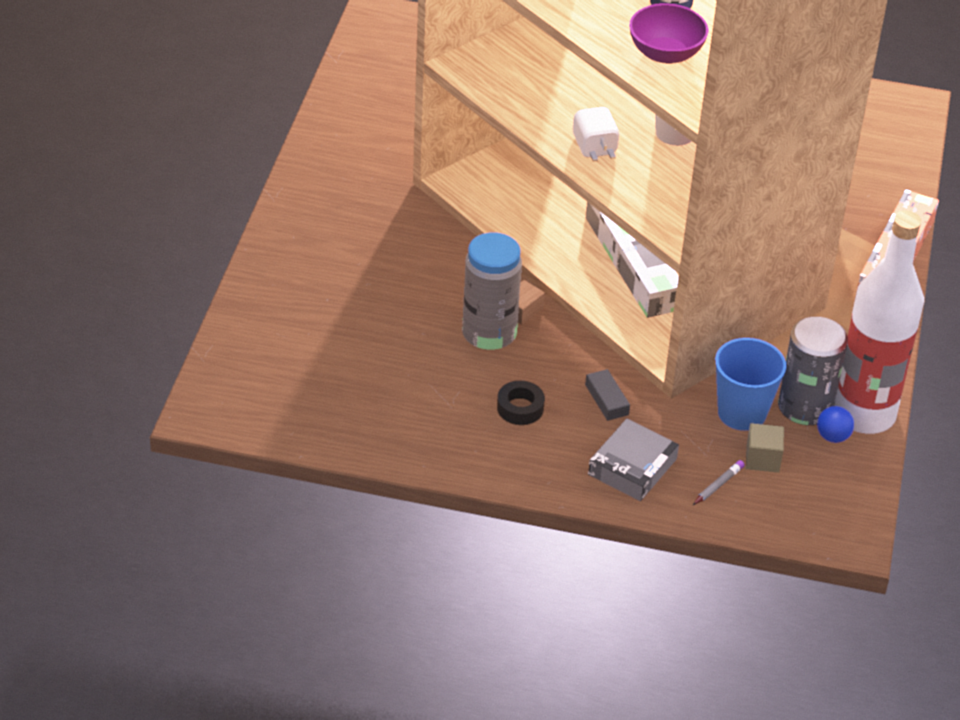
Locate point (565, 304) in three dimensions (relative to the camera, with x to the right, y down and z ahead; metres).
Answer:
(0.105, -0.068, 2.867)

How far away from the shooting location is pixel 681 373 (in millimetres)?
2750

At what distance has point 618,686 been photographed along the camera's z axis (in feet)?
10.81

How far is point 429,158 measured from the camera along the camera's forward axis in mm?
3002

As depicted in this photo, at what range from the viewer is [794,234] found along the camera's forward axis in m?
2.74

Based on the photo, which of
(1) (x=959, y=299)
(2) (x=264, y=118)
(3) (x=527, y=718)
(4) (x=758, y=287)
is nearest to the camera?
(4) (x=758, y=287)

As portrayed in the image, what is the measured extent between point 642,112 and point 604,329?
268 mm

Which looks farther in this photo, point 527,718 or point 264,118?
point 264,118

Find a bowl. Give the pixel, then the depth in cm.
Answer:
(668, 32), 262.0 cm

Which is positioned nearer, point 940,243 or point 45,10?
point 940,243

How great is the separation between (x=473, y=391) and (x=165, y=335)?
112.0 cm

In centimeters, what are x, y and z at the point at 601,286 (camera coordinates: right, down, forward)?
(15.1, -9.1, 288.4)

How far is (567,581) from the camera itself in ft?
11.25

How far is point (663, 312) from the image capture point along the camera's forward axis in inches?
112.14

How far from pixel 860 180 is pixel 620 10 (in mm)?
567

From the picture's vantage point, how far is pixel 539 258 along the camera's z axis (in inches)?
114.80

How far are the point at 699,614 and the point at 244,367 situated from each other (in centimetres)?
93.3

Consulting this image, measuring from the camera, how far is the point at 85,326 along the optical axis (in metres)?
3.77

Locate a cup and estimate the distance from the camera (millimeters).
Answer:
(747, 381), 2763 millimeters
